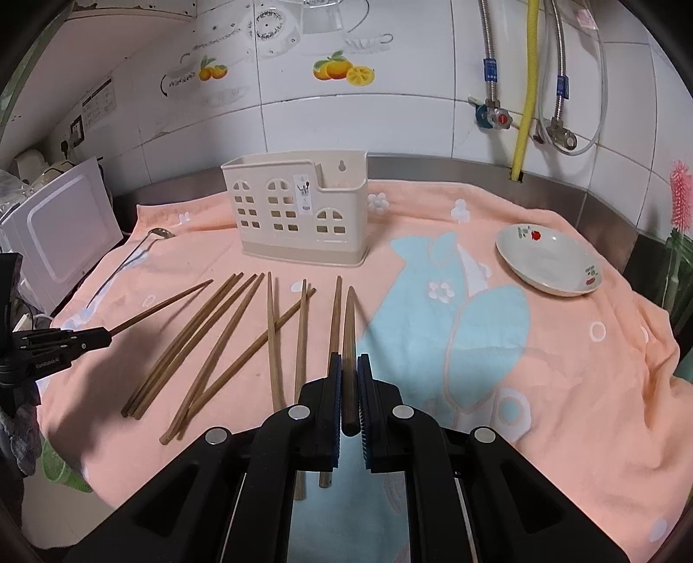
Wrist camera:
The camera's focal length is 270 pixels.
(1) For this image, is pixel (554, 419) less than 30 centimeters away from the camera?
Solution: Yes
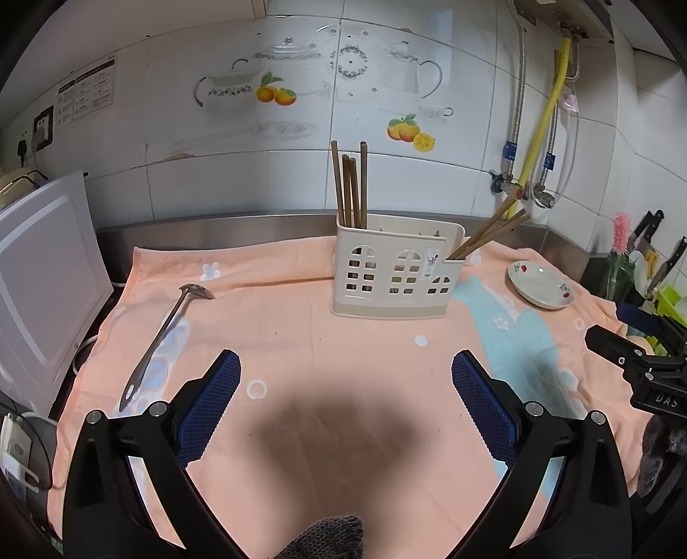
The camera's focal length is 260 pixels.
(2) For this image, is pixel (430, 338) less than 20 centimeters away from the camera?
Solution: No
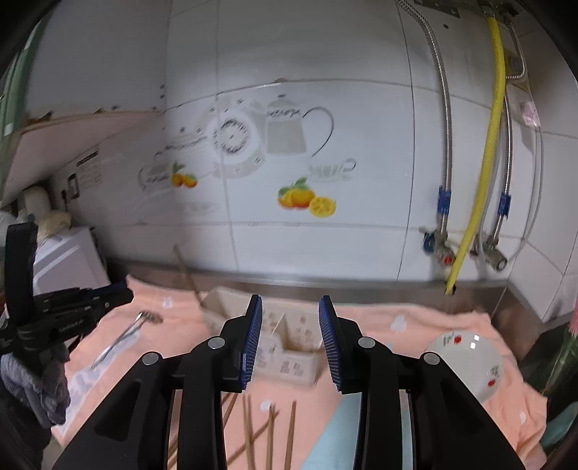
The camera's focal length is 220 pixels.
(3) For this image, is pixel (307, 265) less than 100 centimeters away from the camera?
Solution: Yes
